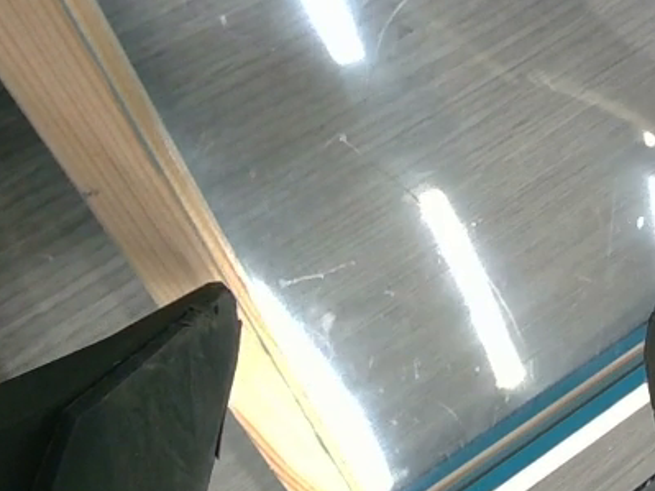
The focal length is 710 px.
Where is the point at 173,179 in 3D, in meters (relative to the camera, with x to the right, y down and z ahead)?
(-0.031, -0.014, 0.154)

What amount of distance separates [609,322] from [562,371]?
2.8 cm

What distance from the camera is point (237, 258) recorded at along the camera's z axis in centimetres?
18.2

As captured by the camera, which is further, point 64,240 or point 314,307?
point 314,307

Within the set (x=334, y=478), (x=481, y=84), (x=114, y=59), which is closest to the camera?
(x=114, y=59)

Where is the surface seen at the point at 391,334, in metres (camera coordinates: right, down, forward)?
(0.021, 0.028, 0.222)

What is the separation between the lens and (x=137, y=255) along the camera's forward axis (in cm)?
15.7

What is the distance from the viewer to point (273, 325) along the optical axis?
201 millimetres

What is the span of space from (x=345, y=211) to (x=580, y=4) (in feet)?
0.283

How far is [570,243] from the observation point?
0.235 m

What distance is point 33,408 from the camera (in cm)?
9.2

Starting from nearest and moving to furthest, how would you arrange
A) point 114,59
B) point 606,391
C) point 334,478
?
point 114,59
point 334,478
point 606,391

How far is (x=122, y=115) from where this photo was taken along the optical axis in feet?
0.458

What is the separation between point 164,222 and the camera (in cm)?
15.5

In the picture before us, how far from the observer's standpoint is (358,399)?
230 mm

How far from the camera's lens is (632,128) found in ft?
0.717

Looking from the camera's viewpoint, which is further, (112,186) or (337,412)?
(337,412)

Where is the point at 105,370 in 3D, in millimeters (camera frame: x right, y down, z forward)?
(-30, 17, 106)

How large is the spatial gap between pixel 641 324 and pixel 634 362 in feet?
0.053

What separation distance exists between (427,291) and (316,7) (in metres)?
0.096

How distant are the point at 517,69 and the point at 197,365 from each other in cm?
11.7

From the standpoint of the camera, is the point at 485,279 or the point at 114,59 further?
the point at 485,279

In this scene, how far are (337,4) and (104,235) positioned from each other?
0.073m
